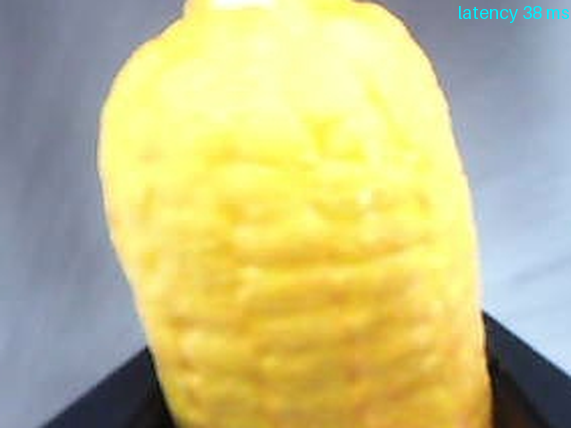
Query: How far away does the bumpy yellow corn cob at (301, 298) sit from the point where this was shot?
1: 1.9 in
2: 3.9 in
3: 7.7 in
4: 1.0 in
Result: 2
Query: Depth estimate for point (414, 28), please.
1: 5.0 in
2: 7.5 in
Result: 2
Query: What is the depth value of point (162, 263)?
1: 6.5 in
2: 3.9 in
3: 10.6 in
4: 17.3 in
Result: 2
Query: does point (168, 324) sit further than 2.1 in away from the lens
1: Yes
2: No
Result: 1
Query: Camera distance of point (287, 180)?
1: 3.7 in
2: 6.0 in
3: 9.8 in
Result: 1
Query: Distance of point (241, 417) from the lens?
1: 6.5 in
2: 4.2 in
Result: 2
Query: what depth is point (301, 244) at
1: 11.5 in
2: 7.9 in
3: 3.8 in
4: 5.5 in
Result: 3
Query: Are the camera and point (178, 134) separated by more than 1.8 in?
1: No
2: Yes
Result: 2
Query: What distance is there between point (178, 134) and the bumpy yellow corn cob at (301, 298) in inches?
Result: 0.8 in
